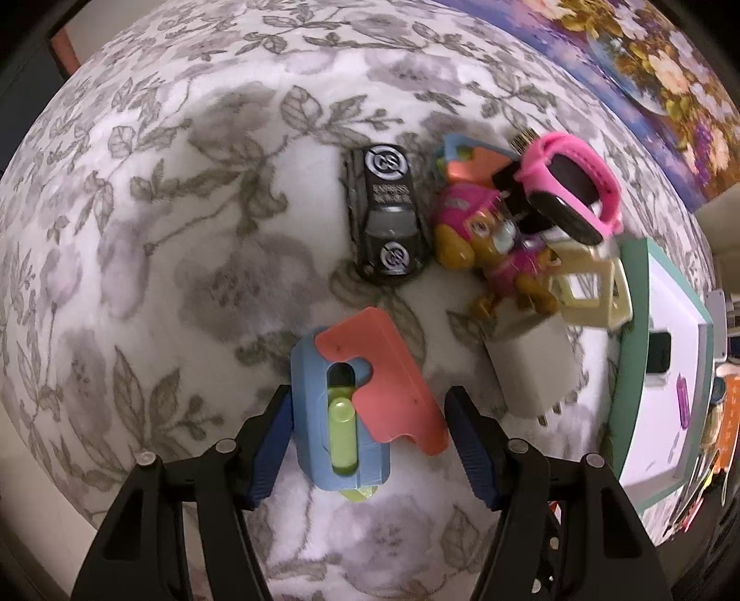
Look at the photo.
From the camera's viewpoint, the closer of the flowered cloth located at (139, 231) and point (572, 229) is point (572, 229).
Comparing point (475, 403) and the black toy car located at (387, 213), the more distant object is point (475, 403).
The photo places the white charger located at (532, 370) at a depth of 0.111 m.
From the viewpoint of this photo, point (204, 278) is 0.120 m away.
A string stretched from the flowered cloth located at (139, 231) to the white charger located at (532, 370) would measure 0.215 m.
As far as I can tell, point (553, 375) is 0.113 m from the camera.
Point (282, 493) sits 0.113 m from the camera.
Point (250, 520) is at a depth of 0.108 m.
